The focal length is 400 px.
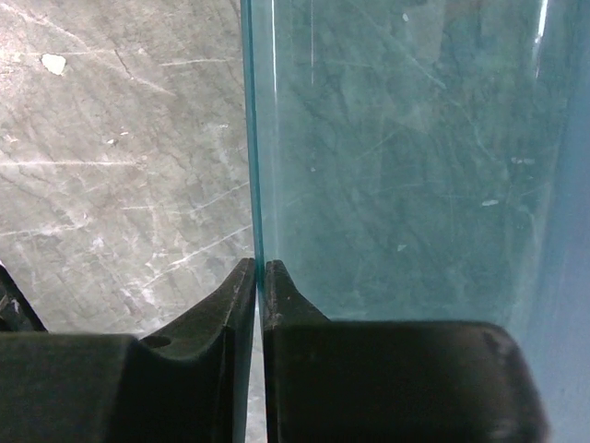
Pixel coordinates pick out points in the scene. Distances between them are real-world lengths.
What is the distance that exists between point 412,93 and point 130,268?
0.189 metres

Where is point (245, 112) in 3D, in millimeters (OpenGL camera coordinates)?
(-27, 58, -213)

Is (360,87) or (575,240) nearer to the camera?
(360,87)

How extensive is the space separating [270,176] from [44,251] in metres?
0.127

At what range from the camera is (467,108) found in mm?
245

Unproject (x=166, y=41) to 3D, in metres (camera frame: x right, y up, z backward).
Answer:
(-0.064, 0.088, -0.193)

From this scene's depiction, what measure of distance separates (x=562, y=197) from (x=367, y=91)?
0.165m

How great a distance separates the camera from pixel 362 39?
0.217 metres

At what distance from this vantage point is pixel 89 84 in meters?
0.190

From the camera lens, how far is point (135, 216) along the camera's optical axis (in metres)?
0.212

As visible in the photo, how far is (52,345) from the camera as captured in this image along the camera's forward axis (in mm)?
32

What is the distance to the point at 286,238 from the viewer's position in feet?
0.784

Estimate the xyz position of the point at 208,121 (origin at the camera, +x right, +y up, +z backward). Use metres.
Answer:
(-0.046, 0.053, -0.209)

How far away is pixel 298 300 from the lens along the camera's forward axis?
101 mm

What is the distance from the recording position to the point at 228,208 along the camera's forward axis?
8.84 inches

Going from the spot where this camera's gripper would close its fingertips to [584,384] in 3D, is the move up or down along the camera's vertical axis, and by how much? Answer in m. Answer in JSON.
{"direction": "down", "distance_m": 0.113}

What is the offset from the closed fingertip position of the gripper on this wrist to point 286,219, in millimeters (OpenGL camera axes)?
(7, 19, -86)

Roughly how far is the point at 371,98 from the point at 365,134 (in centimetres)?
2.0

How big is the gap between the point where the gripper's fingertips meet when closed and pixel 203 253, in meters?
0.089

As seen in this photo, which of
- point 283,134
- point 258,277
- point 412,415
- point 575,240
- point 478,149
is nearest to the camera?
point 412,415

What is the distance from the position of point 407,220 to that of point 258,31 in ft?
0.466

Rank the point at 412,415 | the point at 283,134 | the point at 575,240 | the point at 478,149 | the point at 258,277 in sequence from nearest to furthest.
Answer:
1. the point at 412,415
2. the point at 258,277
3. the point at 283,134
4. the point at 478,149
5. the point at 575,240

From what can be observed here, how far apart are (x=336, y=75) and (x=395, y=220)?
0.312 ft

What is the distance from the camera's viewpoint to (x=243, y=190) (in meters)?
0.224

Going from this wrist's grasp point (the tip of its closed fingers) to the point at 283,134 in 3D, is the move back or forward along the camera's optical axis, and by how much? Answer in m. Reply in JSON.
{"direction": "forward", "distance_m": 0.072}

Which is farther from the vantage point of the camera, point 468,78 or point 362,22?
point 468,78

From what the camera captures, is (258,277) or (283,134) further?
(283,134)
